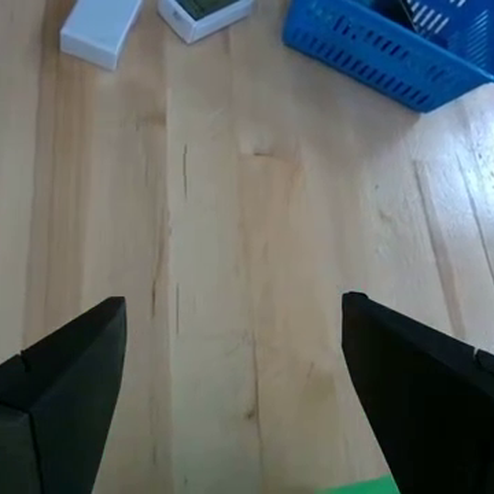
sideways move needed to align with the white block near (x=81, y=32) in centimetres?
Left: 8.2 centimetres.

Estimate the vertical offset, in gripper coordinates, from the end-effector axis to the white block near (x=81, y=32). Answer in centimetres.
Up: 8.0 centimetres.

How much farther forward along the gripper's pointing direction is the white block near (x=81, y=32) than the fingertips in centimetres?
Approximately 19.3 centimetres.

